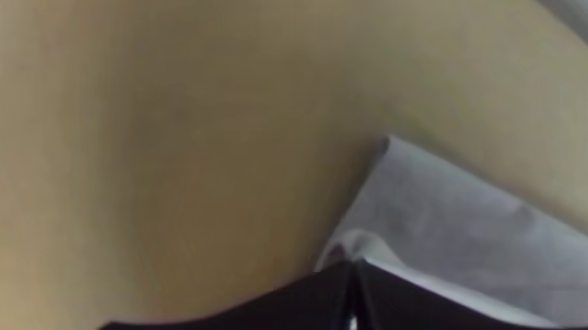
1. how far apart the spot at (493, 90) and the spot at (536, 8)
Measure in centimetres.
Roughly 8.9 cm.
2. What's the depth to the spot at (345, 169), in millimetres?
The depth is 202 mm.
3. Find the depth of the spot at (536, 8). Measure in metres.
I'd say 0.223 m.
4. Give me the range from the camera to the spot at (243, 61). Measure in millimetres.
The camera is 201 mm from the spot at (243, 61).
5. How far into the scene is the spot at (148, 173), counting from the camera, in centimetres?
The camera is 19.3 cm from the spot at (148, 173).
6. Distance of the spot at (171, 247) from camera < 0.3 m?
Yes.
